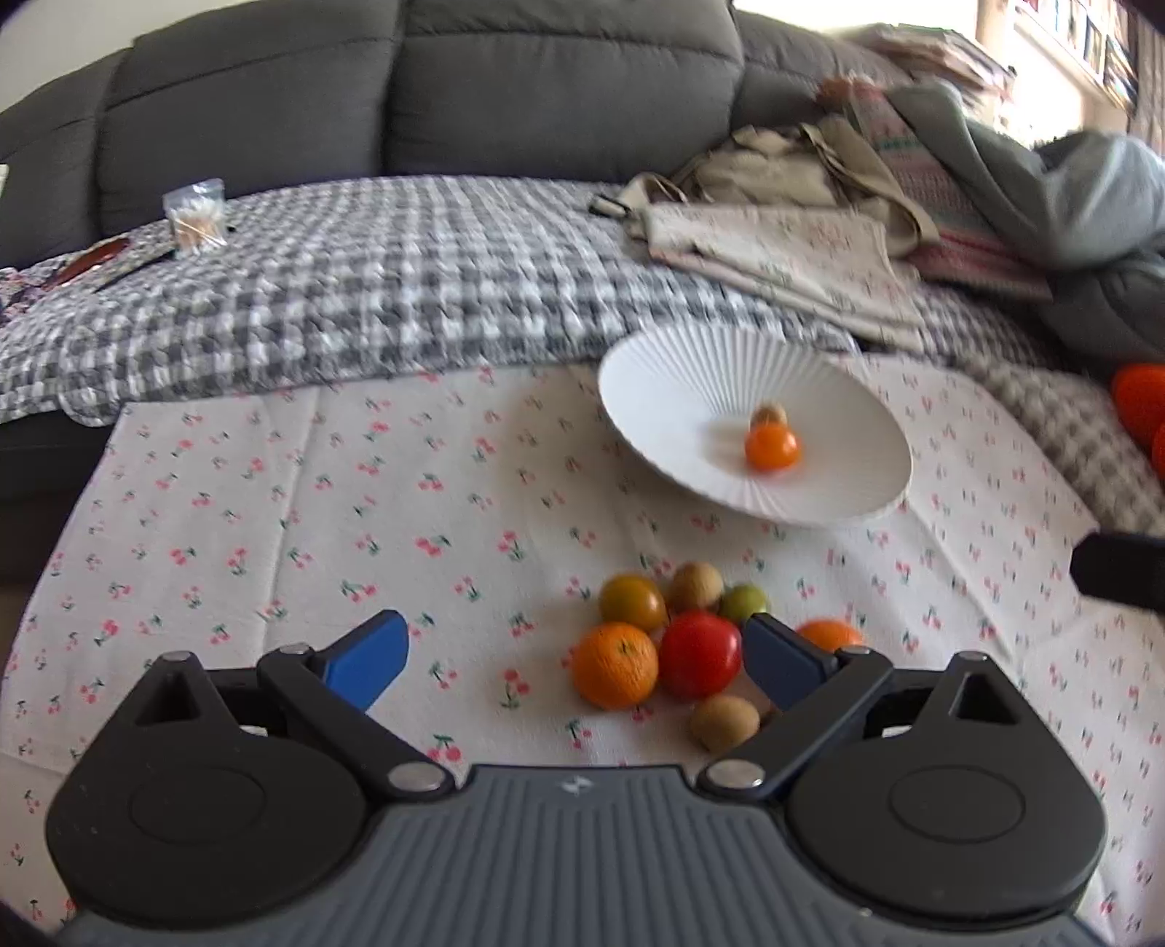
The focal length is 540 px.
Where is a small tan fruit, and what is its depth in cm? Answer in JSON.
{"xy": [769, 416], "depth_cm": 34.8}
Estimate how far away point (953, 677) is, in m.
0.07
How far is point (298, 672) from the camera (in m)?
0.08
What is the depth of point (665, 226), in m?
0.51
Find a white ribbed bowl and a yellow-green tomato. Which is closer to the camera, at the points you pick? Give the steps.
White ribbed bowl: pixel (729, 379), depth ~ 39.5 cm
Yellow-green tomato: pixel (632, 602), depth ~ 24.1 cm
Comparison: 24.1 < 39.5
Closer to the camera: yellow-green tomato
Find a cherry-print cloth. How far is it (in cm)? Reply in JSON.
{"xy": [292, 511], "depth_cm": 29.1}
